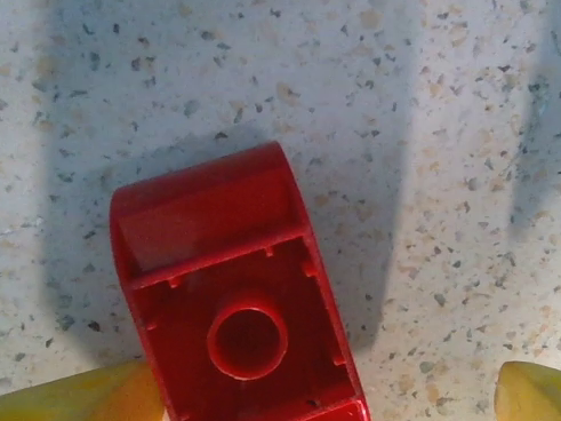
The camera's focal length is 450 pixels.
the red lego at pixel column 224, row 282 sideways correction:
Left by 1.7cm
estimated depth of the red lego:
7.4cm
